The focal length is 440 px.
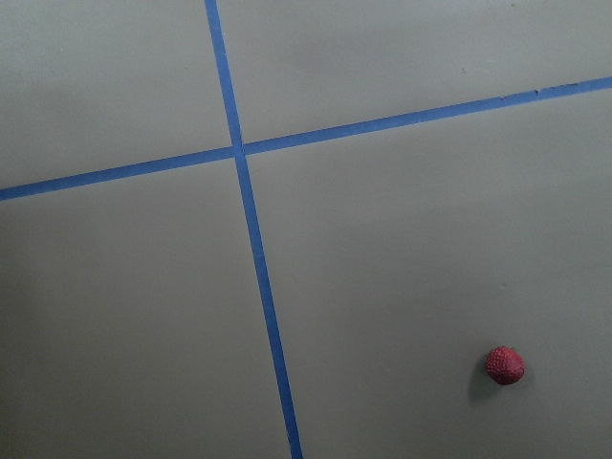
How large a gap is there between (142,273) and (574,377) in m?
0.388

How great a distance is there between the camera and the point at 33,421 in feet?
1.267

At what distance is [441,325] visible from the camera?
38.8cm

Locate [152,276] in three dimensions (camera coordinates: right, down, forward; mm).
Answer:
(-133, 39, 385)

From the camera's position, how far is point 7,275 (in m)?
0.384

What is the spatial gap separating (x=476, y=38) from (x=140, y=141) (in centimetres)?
30.4

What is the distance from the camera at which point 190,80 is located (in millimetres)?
382

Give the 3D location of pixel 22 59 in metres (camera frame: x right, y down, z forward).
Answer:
(-0.244, -0.148, 0.381)

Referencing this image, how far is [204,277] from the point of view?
15.17 inches

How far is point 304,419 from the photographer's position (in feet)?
1.275

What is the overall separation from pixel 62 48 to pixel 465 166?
1.187 ft

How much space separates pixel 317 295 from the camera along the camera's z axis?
387 mm

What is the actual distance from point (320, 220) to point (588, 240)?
235mm

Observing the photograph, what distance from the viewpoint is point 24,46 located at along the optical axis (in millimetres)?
380

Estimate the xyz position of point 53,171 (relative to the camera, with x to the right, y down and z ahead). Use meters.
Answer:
(-0.218, -0.052, 0.383)

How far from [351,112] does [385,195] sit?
0.255 feet

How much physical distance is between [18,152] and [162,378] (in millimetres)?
231

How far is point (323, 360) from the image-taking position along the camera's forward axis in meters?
0.388
